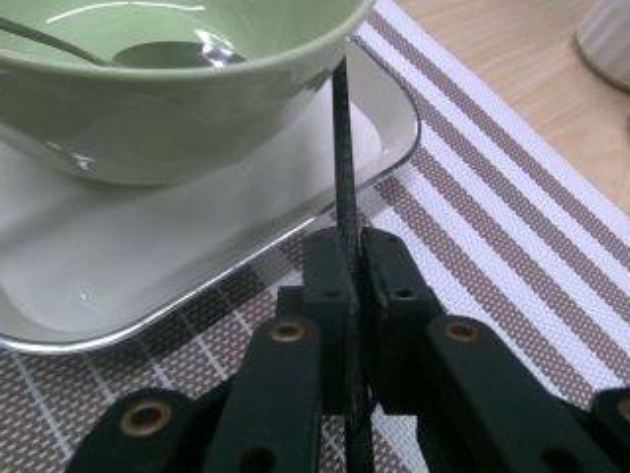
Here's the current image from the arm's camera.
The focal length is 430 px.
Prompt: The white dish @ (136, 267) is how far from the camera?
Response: about 122 mm

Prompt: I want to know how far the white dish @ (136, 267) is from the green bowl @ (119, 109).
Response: about 59 mm

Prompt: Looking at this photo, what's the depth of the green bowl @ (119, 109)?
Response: about 75 mm

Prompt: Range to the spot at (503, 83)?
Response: about 213 mm

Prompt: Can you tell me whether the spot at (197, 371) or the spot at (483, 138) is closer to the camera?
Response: the spot at (197, 371)

